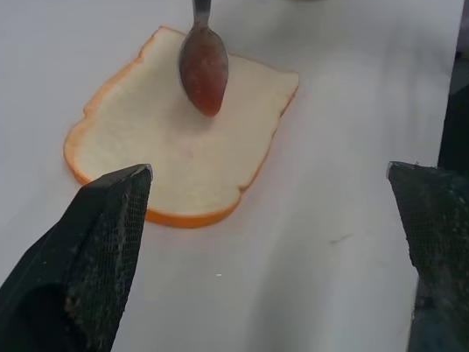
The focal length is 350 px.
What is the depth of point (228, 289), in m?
0.153
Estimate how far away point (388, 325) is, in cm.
15.8
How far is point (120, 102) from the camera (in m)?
0.204
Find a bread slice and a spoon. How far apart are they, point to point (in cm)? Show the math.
Bread slice: at (206, 159), depth ≈ 18.8 cm
Spoon: at (210, 93), depth ≈ 18.6 cm
Difference in the image plane ≈ 3.6 cm
Depth difference = 18.8 − 18.6 = 0.2 cm
Distance = √(difference in the image plane² + depth difference²) = √(3.6² + 0.2²) = 3.6 cm
